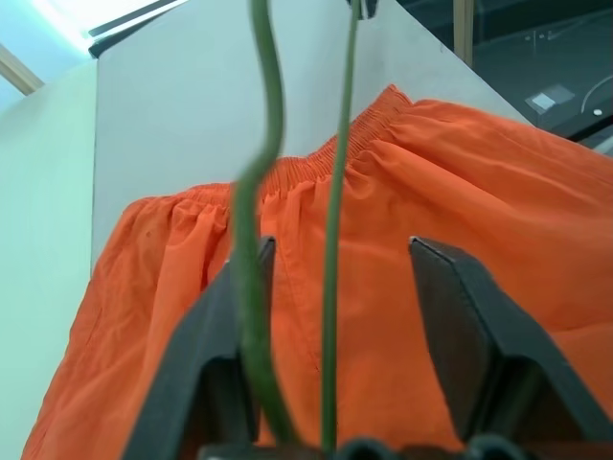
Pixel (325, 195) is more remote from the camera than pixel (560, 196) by 55 millimetres.
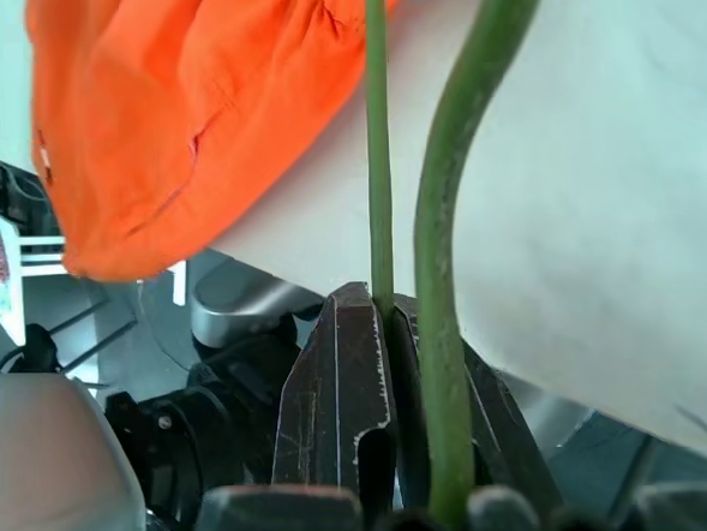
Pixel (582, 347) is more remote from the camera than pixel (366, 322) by 43 millimetres.
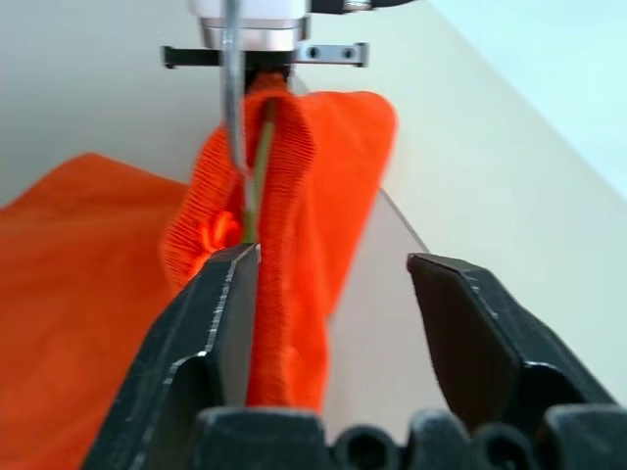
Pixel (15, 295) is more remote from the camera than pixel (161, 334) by 177 millimetres.
